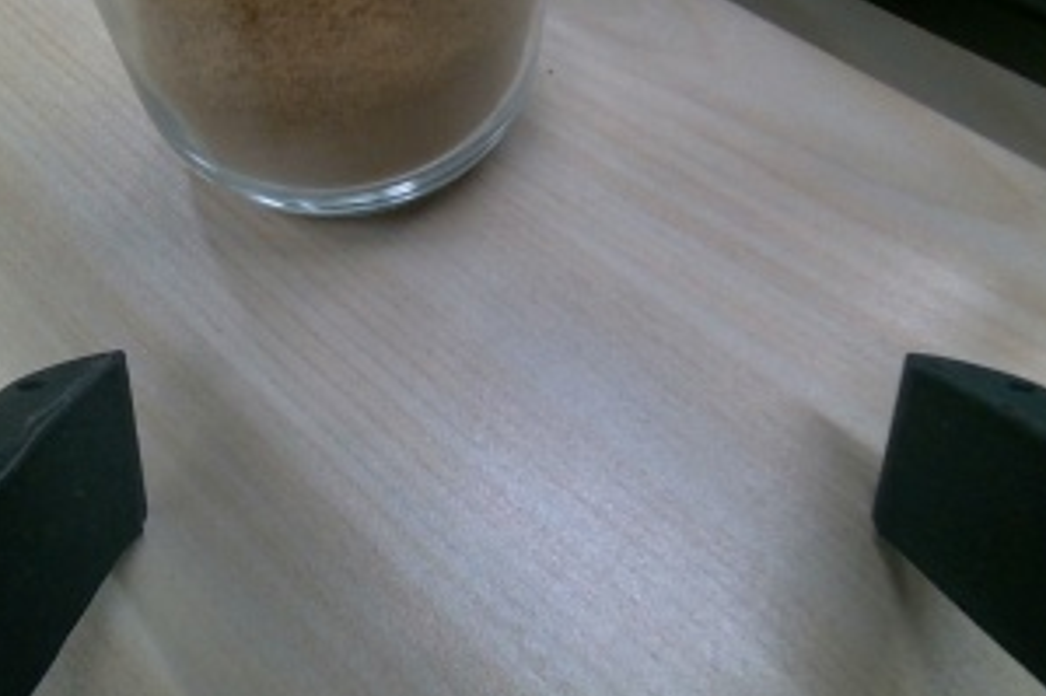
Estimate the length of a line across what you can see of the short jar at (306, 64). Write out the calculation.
True size ≈ 7.6 cm
Edge pixels: (127, 64), (533, 64)
Apparent size = 533 − 127 = 406 px
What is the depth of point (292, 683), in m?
0.121
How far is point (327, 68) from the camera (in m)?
0.122
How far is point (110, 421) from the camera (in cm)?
9.0
